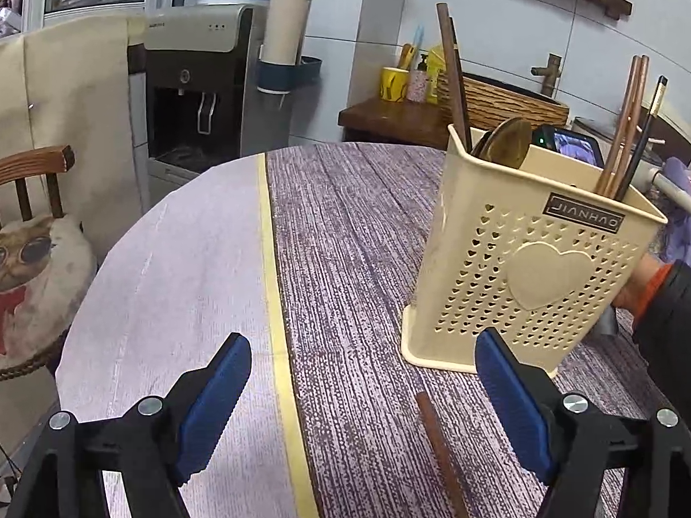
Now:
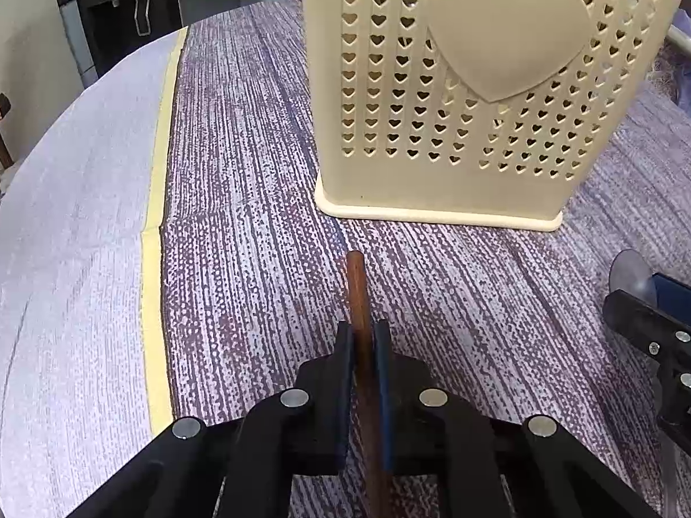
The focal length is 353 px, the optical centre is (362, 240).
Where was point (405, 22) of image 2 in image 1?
[495, 269]
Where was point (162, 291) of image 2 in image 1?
[296, 402]
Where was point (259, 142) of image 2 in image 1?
[354, 299]
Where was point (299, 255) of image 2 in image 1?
[394, 389]
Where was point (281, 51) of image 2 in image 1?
[356, 211]
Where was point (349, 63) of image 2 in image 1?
[457, 285]
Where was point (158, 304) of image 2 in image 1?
[294, 411]
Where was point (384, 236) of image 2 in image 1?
[446, 381]
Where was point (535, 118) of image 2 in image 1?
[550, 317]
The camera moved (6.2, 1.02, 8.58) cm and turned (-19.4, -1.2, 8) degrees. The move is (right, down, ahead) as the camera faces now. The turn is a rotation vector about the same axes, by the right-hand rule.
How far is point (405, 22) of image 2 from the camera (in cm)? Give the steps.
Match in image 1: (495, 269)
Lens distortion: too large to triangulate
Estimated depth ≈ 9.4 cm
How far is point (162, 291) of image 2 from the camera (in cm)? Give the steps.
Match in image 1: (296, 402)
Lens distortion: too large to triangulate
Estimated depth ≈ 13.8 cm
